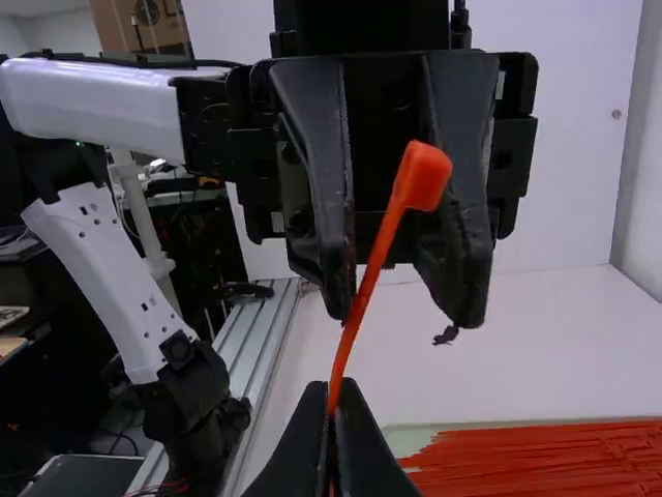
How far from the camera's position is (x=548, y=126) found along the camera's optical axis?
740 millimetres

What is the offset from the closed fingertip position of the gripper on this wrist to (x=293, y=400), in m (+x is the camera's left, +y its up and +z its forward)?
(0.059, -0.184, 0.509)

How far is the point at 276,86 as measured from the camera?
125 mm

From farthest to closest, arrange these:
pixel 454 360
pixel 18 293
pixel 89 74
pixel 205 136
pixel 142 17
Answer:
pixel 142 17 > pixel 18 293 > pixel 454 360 > pixel 89 74 > pixel 205 136

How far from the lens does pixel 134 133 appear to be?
269mm

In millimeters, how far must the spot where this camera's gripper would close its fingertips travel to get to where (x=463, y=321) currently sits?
43

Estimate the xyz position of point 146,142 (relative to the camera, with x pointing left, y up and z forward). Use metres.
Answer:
(0.123, 0.073, 0.267)

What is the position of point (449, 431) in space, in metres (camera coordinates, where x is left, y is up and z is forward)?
(-0.148, -0.225, 0.510)

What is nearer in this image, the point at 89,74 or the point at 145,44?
the point at 89,74

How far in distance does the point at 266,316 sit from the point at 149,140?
0.544 metres

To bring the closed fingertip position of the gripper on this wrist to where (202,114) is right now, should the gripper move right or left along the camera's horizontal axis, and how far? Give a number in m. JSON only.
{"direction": "left", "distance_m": 0.076}

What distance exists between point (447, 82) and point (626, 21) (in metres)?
0.785

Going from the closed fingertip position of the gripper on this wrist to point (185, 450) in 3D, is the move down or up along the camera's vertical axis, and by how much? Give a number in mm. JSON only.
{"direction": "down", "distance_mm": 180}

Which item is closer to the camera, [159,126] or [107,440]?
[159,126]

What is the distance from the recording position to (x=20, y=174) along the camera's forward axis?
332mm

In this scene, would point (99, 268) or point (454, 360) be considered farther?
point (454, 360)

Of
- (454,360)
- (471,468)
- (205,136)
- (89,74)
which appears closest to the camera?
(205,136)

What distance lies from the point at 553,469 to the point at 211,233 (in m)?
1.652

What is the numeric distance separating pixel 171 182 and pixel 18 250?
2.114 ft

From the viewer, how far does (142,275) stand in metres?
0.400

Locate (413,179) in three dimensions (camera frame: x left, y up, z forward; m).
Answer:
(-0.015, 0.013, 0.073)

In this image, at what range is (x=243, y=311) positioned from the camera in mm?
801

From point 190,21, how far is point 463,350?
29.04 inches

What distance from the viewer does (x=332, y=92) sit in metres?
0.122

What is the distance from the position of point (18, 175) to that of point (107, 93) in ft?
0.433

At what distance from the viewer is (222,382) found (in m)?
0.442

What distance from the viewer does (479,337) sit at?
67.9cm
